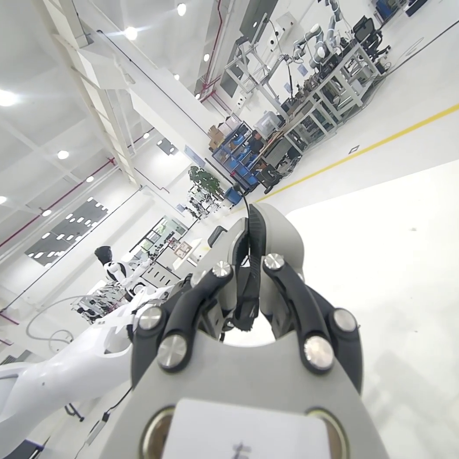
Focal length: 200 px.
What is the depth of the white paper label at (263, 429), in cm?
4.5
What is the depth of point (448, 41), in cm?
247.0
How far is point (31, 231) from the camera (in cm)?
556.9
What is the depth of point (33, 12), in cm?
317.1
